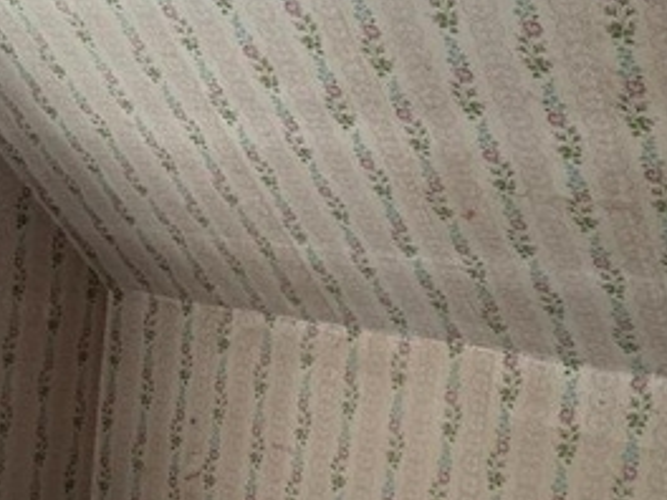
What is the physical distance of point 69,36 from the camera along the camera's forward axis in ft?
8.87

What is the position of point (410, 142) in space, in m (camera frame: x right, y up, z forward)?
(0.15, 0.21, 2.44)

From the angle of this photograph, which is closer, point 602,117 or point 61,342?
point 602,117

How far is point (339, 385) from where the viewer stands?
3.26m

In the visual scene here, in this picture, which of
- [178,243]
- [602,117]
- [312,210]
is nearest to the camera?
[602,117]

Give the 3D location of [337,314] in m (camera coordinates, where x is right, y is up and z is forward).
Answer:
(0.01, -0.17, 3.22)

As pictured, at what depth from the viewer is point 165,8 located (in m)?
2.44

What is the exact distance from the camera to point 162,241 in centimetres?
337

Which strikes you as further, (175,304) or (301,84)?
(175,304)

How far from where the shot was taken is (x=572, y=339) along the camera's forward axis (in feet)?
9.06

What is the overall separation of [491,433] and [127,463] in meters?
1.33

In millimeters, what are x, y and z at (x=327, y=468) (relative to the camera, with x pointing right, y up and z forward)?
(-18, -601, 3272)

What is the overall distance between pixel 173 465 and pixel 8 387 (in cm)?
56

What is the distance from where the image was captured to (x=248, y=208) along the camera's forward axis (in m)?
2.96

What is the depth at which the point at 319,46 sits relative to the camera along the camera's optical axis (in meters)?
2.31

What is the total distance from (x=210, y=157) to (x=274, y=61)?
489 mm

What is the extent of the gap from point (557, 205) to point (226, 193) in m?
0.89

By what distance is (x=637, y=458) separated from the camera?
8.99ft

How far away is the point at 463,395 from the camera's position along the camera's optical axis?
301cm

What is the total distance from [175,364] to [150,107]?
43.2 inches

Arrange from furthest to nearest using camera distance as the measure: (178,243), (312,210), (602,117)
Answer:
(178,243)
(312,210)
(602,117)

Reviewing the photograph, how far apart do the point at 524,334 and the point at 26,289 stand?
1525mm

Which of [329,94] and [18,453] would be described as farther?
[18,453]
